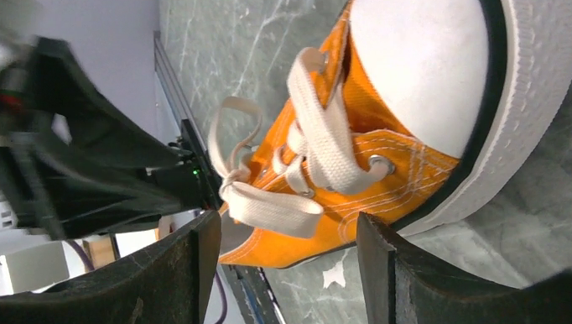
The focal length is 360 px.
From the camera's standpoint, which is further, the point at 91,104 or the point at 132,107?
the point at 132,107

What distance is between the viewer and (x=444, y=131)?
0.329 ft

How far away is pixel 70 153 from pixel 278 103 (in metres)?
0.14

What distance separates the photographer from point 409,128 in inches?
4.21

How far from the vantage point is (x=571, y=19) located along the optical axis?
83 millimetres

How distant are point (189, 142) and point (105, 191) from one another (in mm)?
286

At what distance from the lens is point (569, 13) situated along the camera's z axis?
0.08 m

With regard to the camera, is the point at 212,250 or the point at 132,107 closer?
the point at 212,250

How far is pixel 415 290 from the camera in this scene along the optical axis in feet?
0.23

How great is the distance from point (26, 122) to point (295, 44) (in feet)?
0.53

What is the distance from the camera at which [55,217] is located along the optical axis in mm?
229

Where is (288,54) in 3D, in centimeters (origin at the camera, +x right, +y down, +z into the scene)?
(0.2, -7.3, 25.0)

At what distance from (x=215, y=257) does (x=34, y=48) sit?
0.588 ft

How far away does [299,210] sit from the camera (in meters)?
0.16

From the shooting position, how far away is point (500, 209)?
130mm

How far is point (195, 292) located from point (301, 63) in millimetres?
84

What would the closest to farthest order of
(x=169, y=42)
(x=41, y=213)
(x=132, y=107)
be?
1. (x=41, y=213)
2. (x=169, y=42)
3. (x=132, y=107)

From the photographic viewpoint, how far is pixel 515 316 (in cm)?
4.3

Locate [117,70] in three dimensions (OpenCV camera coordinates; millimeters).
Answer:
(-292, -158, 646)

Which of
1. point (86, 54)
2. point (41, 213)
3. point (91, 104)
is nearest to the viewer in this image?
point (41, 213)

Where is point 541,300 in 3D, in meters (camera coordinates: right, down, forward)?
(0.028, 0.015, 0.038)

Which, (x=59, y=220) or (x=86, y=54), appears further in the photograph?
(x=86, y=54)

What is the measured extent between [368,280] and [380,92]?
0.195 ft
